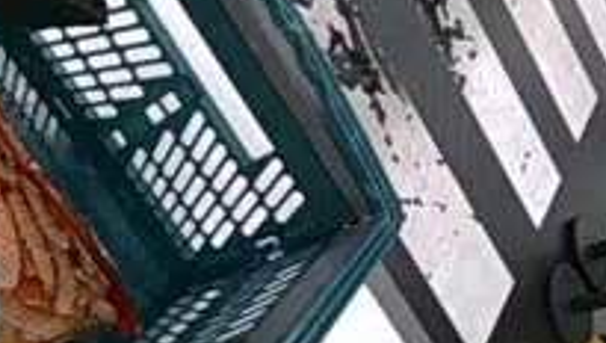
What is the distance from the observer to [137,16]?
300mm

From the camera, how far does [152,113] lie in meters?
0.33

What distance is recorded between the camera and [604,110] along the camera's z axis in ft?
10.74

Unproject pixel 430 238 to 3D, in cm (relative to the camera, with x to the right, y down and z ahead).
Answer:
(37.8, 19.8, 186.9)

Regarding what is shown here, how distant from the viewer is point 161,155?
13.38 inches

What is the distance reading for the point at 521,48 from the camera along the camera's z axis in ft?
9.03

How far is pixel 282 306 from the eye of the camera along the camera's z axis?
0.821 feet

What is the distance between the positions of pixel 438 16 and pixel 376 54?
485mm

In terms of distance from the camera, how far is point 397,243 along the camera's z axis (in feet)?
5.75

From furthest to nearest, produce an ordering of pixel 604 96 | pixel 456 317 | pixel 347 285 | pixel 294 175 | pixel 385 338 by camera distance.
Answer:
pixel 604 96 > pixel 456 317 > pixel 385 338 > pixel 294 175 > pixel 347 285

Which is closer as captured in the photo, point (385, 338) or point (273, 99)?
point (273, 99)

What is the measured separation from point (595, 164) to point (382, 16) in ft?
5.04

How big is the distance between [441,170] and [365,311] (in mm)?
1598

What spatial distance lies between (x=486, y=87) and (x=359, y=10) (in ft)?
2.33

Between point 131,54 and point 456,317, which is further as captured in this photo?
point 456,317

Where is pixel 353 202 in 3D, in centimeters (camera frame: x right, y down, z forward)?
(2.3, 1.4, 28.3)

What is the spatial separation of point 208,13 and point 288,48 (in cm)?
3.8

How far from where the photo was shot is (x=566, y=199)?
103.27 inches

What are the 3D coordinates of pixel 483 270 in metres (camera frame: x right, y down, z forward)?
(0.582, 0.319, 2.016)

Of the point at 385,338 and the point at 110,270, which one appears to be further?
the point at 385,338

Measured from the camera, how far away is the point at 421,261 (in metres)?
1.81

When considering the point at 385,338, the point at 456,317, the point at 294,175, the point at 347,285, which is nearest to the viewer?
the point at 347,285

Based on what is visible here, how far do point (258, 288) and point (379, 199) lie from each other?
69 millimetres
